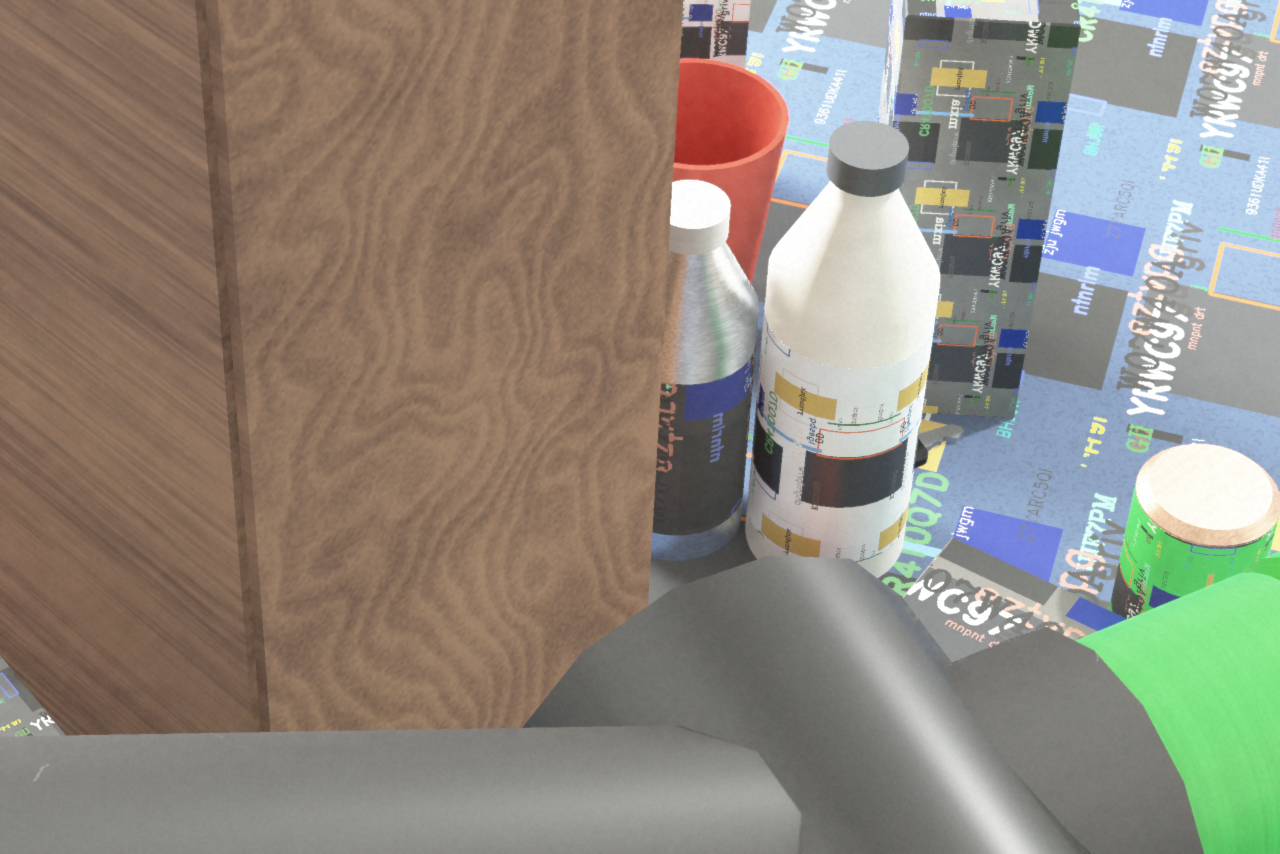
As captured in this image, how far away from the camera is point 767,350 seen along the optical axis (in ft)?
3.760

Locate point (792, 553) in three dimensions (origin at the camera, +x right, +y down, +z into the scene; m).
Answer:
(0.063, 0.052, 1.196)

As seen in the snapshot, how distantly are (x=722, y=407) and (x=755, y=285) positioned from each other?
7.68 inches

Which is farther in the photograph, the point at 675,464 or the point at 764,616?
the point at 675,464

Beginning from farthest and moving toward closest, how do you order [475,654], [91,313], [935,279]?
[935,279]
[475,654]
[91,313]

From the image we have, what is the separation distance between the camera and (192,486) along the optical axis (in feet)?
3.002

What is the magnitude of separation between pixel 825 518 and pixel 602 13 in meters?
0.331

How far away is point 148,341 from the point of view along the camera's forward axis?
0.888m

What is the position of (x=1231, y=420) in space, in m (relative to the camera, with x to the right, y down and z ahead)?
(0.262, -0.003, 1.291)

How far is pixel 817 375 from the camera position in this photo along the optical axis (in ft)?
3.701

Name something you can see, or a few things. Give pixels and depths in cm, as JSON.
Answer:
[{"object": "box", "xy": [980, 174], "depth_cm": 119.5}]

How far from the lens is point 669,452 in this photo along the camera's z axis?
117.2 centimetres

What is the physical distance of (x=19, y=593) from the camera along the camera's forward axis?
3.475ft

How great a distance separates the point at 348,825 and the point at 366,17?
0.343 m

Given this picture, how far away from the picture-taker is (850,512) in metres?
1.175

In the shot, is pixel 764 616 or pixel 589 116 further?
pixel 589 116

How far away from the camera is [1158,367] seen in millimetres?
1315

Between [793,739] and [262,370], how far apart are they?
31.1 cm
